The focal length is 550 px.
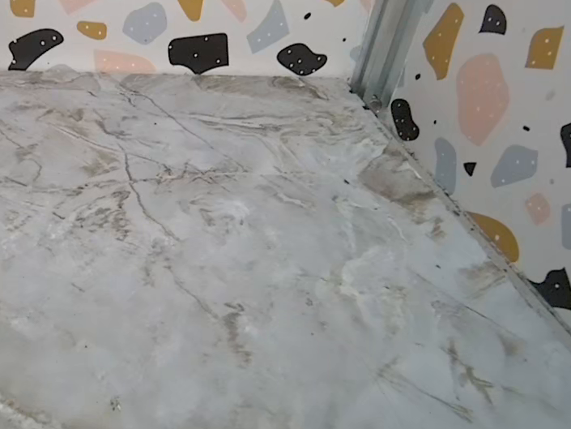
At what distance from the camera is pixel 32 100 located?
377mm

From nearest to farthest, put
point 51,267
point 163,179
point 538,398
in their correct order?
point 51,267
point 538,398
point 163,179

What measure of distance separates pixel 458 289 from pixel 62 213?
0.22 meters

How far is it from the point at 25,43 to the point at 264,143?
0.23 m

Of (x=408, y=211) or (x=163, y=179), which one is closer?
(x=163, y=179)

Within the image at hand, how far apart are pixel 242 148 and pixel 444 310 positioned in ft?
0.53

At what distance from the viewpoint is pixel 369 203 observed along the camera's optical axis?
37.1 cm

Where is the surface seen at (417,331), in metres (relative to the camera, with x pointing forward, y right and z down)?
(0.294, 0.059, 0.053)

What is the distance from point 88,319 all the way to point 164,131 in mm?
175

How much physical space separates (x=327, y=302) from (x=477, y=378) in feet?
0.23

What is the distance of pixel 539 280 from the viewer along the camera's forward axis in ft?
1.41

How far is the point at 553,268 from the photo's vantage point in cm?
42.1

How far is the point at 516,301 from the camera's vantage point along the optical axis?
33.1cm

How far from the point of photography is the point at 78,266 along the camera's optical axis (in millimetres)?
263

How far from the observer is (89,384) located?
0.707ft

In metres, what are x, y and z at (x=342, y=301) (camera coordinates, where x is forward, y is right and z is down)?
(0.296, 0.025, 0.041)

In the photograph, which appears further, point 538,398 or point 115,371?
point 538,398

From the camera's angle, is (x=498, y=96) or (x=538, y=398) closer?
(x=538, y=398)

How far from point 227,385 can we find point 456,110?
0.33m

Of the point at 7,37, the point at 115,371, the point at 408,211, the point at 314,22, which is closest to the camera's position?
the point at 115,371

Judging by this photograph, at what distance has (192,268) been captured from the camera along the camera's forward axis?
284 mm

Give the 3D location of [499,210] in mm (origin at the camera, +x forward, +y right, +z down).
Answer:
(458, 147, -3)

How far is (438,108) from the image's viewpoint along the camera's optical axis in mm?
510
